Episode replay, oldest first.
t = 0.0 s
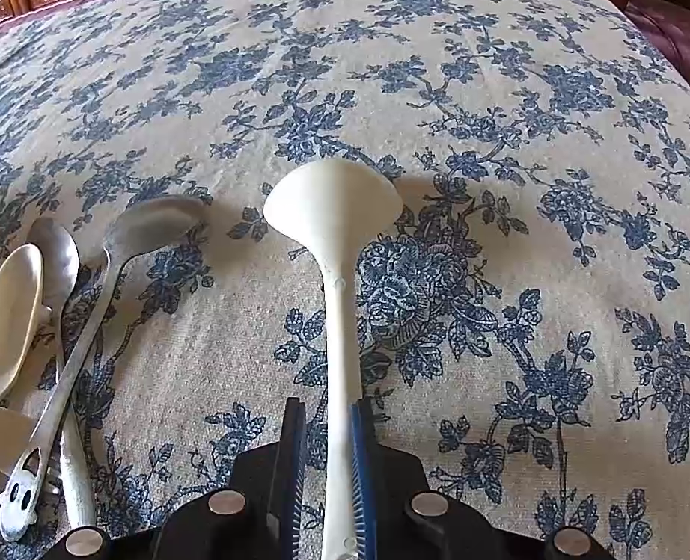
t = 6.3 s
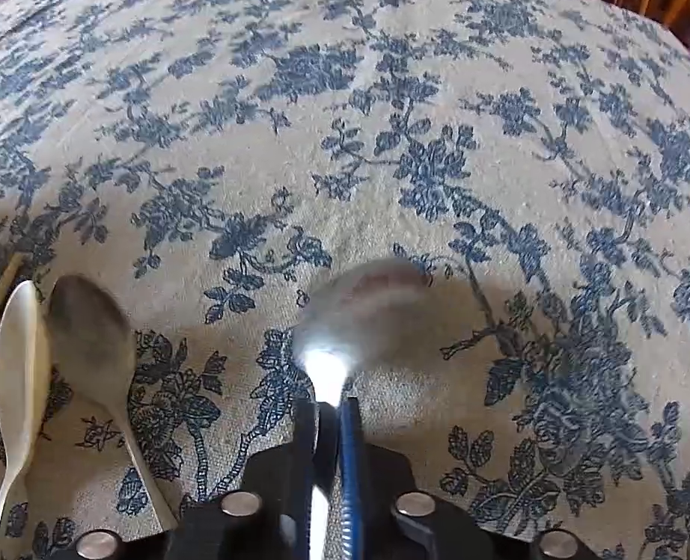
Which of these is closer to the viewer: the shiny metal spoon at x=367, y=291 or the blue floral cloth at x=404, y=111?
The shiny metal spoon

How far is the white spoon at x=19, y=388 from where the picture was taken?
11.6 cm

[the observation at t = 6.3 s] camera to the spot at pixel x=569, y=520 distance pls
11.3 cm

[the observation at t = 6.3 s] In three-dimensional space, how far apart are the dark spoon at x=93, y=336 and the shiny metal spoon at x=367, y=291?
9.1 cm

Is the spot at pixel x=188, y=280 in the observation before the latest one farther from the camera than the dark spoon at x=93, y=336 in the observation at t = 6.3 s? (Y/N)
Y

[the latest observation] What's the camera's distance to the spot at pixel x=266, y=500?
7.8 cm

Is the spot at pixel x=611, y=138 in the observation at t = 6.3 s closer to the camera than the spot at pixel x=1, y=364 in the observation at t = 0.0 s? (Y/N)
N

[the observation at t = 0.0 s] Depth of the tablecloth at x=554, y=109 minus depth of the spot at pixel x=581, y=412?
10.5 cm

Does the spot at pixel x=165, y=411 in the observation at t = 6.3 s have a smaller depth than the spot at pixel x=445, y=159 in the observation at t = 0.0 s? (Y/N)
Y

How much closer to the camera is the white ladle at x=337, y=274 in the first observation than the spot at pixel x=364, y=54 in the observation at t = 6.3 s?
10.4 cm

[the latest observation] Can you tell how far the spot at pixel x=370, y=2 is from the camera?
31.0 cm

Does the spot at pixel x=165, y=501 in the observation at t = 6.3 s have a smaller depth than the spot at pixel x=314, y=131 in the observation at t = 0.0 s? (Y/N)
Y

